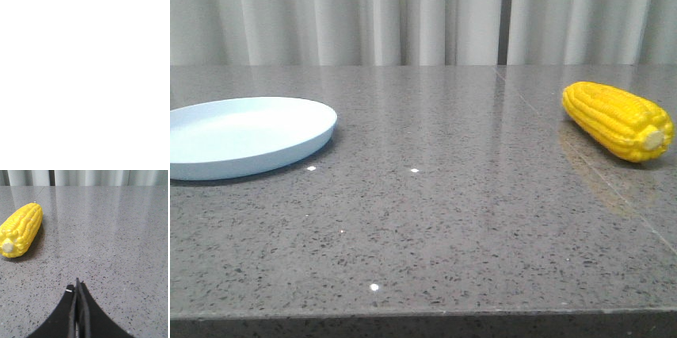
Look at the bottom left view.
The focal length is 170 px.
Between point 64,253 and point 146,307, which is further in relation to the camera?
point 64,253

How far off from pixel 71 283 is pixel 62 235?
0.126 meters

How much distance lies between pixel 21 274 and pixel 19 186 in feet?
1.723

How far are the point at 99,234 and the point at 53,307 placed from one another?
17.4cm

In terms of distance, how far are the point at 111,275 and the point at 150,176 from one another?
574 mm

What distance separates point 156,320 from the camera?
172mm

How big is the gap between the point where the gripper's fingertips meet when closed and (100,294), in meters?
0.084

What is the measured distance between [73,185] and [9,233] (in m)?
0.516

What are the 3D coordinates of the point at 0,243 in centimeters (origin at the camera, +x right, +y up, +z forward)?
(-11.1, 1.4, 22.4)

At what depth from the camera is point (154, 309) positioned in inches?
7.21

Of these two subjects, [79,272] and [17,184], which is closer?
[79,272]

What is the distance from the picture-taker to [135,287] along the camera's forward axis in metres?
0.207

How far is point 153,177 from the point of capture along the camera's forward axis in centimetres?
65.7

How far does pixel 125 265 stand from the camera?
0.242m

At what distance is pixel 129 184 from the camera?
26.54 inches

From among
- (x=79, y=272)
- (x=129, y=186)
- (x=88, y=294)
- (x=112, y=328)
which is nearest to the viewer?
(x=112, y=328)

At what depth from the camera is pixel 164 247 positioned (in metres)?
0.284

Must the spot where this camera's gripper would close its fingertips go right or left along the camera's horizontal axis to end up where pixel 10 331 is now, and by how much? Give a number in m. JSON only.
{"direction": "left", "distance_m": 0.063}

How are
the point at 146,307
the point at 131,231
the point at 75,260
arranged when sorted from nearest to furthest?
the point at 146,307 < the point at 75,260 < the point at 131,231

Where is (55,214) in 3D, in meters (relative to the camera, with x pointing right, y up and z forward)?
(-0.066, 0.093, 0.401)

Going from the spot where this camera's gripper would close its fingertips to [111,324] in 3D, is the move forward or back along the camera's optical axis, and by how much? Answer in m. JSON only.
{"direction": "back", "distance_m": 0.047}

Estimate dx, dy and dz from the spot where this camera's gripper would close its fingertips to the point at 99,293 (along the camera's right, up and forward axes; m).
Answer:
(0.021, -0.015, 0.081)

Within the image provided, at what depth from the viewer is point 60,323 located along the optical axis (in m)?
0.070

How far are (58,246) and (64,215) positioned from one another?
13.7 cm

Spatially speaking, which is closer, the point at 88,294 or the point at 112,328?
the point at 112,328

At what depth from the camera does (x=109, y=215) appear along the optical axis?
39.8cm

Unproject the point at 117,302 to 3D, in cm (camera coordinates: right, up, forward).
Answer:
(3.5, -5.2, 18.8)
